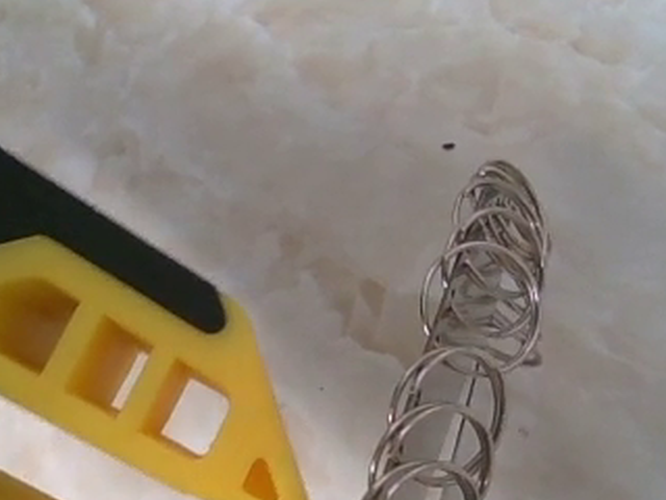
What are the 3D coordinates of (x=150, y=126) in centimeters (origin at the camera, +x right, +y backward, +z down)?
(-7.4, -33.8, -5.0)

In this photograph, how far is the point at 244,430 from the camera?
10.8 centimetres

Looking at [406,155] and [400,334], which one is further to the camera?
[406,155]

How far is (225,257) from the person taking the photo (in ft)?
0.97

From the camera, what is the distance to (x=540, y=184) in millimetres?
274

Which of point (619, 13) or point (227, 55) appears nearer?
point (619, 13)

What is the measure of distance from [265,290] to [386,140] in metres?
0.07

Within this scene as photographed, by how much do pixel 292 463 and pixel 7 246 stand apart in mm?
47

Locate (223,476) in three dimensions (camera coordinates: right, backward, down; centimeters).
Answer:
(-1.5, -10.6, 3.0)

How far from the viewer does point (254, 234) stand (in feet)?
0.97

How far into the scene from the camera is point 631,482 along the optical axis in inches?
8.68

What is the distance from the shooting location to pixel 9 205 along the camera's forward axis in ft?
0.32

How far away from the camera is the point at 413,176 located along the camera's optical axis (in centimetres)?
28.9

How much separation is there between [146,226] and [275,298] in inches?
2.59

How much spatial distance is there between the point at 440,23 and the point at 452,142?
55 millimetres

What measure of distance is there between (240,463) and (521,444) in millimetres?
145

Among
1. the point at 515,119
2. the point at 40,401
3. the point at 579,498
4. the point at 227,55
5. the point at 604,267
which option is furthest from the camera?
the point at 227,55

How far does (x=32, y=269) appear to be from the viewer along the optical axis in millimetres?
99

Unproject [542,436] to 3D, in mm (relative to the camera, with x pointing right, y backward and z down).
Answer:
(60, -233, 53)

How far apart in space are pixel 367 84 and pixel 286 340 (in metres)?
0.10

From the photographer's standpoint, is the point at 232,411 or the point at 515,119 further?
the point at 515,119

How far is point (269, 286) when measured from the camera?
0.28 meters

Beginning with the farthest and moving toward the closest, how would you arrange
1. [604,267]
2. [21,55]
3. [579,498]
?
[21,55] → [604,267] → [579,498]
